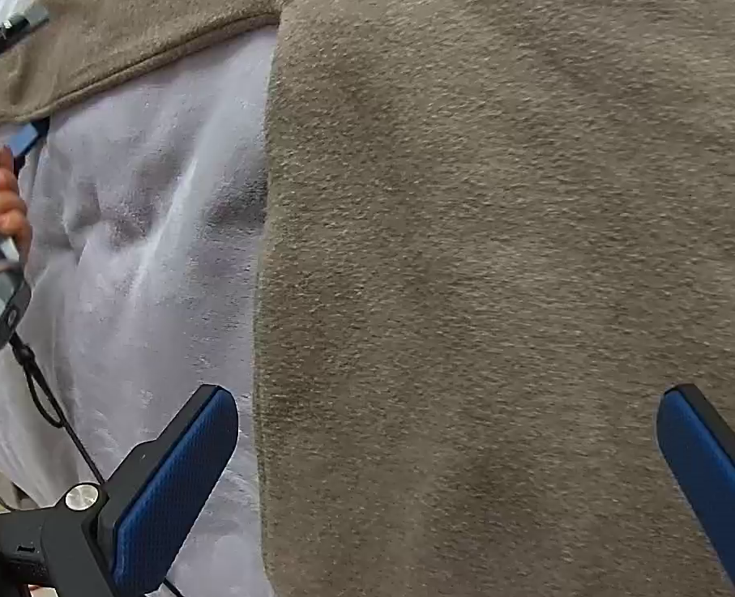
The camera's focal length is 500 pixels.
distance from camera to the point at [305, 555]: 0.210 m
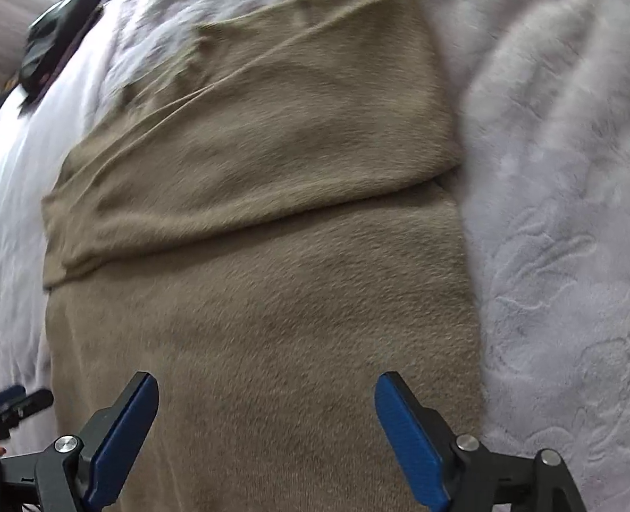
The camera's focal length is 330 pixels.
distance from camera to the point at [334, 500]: 0.144 m
